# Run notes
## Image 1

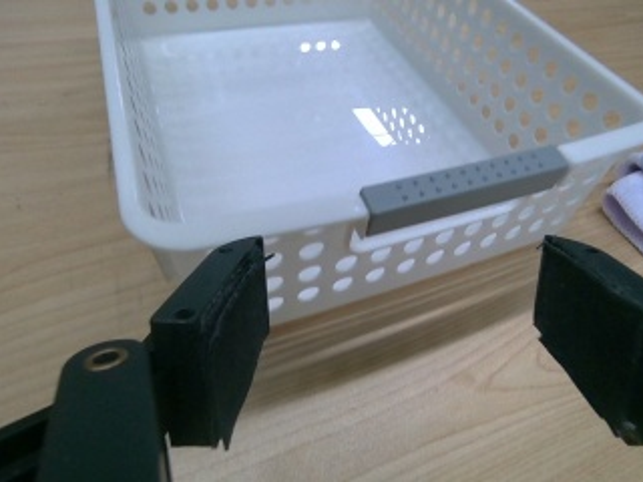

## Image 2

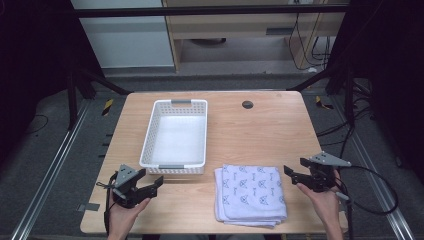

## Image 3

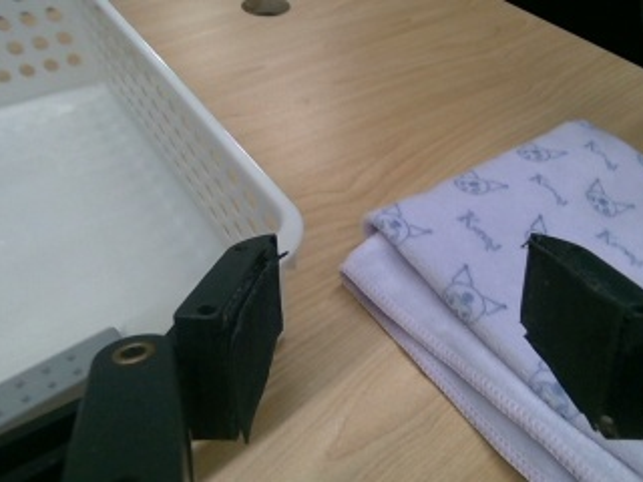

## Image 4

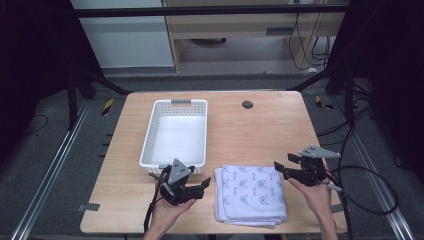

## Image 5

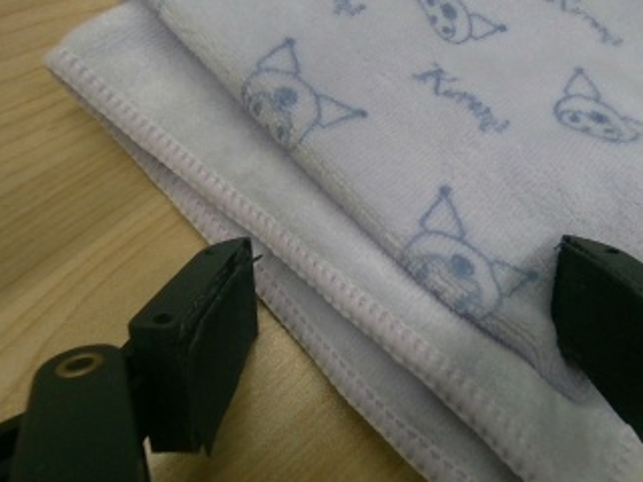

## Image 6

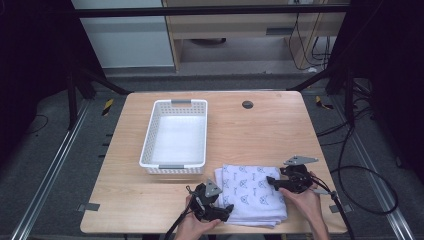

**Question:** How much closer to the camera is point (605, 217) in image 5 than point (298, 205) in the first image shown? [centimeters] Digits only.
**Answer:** 4.2

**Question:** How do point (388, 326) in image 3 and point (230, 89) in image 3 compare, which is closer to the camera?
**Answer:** point (388, 326) in image 3

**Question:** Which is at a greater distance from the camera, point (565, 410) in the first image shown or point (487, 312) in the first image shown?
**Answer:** point (487, 312) in the first image shown

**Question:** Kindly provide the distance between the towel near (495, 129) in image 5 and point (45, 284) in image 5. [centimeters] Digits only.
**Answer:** 10.8

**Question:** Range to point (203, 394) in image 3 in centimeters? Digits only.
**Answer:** 7.3

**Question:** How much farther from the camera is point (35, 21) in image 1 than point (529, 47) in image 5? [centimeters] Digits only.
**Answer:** 23.1

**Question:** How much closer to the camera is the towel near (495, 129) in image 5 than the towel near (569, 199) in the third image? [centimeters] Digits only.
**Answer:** 15.0

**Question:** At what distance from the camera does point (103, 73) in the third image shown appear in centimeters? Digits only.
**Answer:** 32.8

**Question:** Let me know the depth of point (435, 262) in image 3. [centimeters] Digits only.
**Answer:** 20.9

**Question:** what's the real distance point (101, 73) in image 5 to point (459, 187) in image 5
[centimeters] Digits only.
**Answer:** 9.3

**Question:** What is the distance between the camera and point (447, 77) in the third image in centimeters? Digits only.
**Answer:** 37.1

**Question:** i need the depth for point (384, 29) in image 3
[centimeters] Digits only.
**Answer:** 42.5

